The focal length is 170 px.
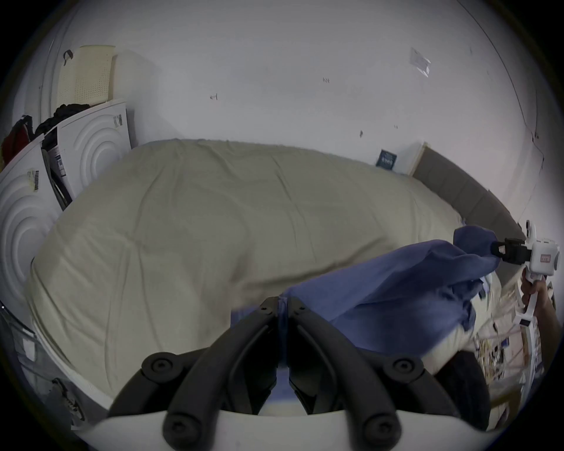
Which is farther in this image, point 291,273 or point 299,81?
point 299,81

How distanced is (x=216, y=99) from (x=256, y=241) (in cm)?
96.9

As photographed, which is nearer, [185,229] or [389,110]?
[185,229]

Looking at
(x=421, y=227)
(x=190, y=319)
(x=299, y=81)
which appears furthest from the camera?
(x=299, y=81)

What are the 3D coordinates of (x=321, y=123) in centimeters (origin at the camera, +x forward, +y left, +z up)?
(92.7, -25.0, 65.9)

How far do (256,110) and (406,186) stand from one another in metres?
1.020

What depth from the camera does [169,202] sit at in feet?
1.222

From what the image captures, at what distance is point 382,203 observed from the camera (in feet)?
1.877

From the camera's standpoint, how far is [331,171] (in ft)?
2.347

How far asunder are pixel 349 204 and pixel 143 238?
575 millimetres

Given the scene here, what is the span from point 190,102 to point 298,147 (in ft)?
2.526

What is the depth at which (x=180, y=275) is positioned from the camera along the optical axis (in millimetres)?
249

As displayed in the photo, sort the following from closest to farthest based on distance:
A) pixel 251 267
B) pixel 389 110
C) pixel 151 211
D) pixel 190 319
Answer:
pixel 190 319 < pixel 251 267 < pixel 151 211 < pixel 389 110

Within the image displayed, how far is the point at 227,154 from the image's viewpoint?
0.673 meters

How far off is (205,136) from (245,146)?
35.6 centimetres

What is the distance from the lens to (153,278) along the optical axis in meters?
0.229

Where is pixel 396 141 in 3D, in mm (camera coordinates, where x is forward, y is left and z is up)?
(1003, -892, 661)

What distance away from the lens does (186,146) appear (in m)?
0.712

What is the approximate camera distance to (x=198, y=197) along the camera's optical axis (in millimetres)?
407

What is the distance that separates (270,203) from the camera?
0.436m

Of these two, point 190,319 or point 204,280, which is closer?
point 190,319

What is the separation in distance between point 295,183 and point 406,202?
0.553 metres

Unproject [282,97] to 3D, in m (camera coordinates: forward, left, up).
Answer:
(0.803, 0.001, 0.767)
